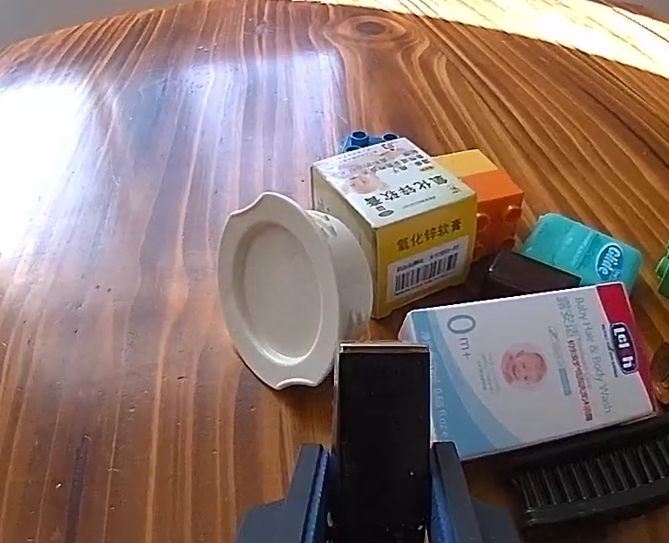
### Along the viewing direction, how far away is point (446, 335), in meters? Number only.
0.16

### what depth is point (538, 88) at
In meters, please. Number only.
0.38

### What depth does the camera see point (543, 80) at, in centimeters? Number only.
39

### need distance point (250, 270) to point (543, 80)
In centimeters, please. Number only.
31

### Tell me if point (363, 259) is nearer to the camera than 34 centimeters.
yes

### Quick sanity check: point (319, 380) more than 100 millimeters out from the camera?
yes

